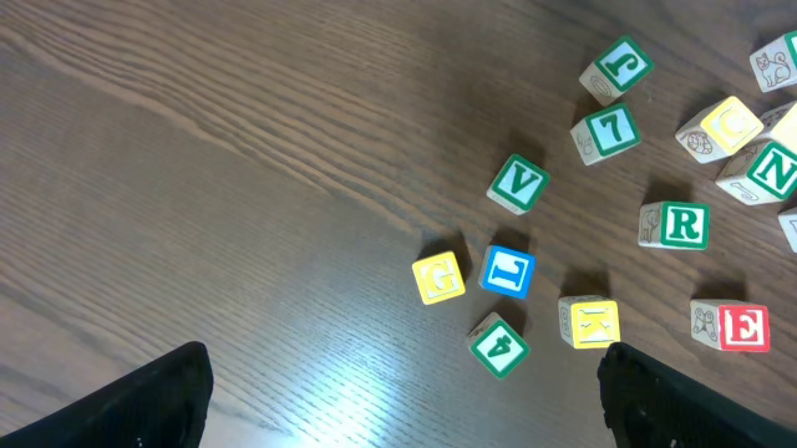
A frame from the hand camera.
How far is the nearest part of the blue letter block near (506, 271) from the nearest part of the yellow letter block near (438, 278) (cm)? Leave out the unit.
1.2

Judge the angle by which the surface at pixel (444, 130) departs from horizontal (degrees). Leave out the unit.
0

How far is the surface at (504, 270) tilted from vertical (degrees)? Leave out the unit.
88

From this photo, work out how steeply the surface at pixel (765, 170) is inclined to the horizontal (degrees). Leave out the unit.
1

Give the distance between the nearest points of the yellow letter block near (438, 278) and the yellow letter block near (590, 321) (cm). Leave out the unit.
6.7

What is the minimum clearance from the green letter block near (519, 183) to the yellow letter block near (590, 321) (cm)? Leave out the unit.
6.4

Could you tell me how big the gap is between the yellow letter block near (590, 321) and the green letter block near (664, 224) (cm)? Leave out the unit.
4.5

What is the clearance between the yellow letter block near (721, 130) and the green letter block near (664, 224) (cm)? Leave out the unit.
3.5

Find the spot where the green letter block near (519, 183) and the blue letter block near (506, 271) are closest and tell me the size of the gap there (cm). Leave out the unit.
2.5

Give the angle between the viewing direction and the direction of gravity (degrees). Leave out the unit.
6

